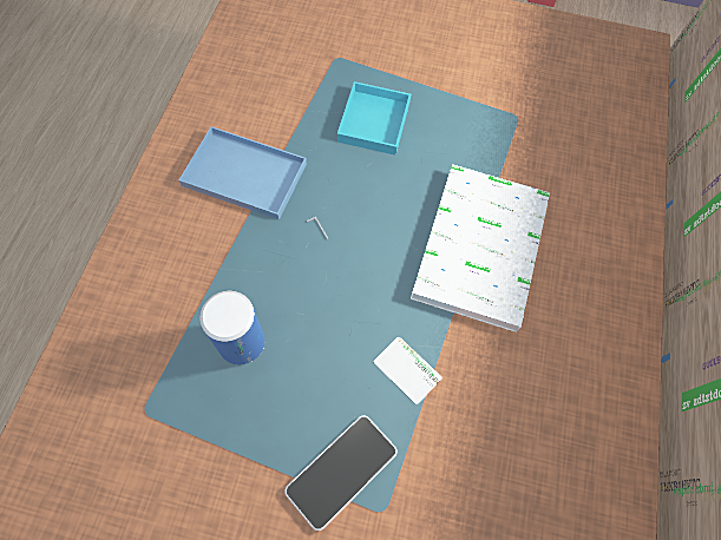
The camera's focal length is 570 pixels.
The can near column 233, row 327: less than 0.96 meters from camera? Yes
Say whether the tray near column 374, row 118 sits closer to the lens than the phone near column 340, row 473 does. No
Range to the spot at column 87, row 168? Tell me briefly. About 2.014 meters.
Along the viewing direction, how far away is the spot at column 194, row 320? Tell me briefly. Roughly 0.824 meters.
